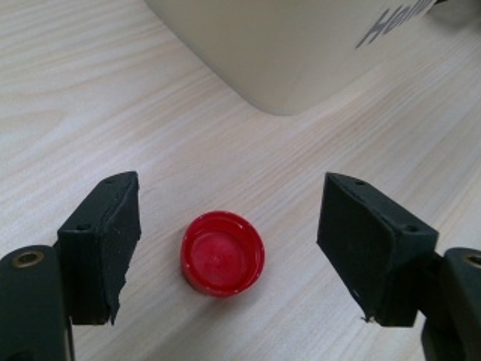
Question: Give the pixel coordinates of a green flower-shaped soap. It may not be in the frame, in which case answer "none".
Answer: none

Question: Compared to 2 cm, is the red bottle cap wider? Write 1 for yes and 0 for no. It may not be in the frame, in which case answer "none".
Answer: 1

